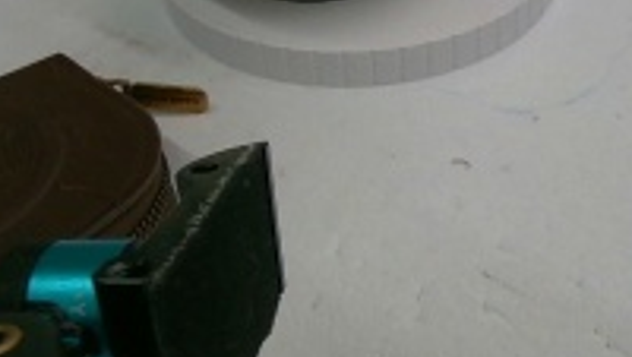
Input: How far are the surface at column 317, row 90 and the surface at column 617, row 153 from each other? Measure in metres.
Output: 0.107
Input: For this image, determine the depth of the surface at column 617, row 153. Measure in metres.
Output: 0.211
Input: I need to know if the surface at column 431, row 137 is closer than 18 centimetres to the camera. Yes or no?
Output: No.
